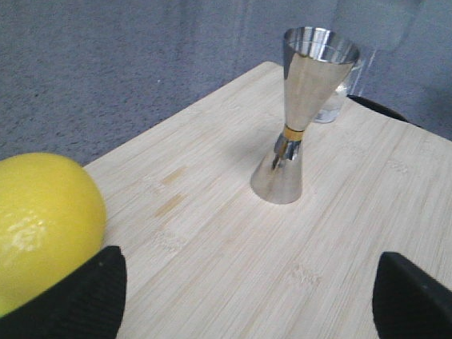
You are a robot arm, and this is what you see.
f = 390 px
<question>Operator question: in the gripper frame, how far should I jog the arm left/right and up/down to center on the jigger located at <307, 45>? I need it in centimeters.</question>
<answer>right by 3.6 cm, up by 5.5 cm</answer>
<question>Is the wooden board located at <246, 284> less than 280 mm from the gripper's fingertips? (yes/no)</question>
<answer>yes</answer>
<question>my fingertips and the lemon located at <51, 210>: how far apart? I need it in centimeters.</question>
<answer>10.6 cm</answer>
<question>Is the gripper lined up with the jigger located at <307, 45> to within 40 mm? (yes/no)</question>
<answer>no</answer>
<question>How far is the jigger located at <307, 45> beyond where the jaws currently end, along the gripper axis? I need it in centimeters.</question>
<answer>15.7 cm</answer>
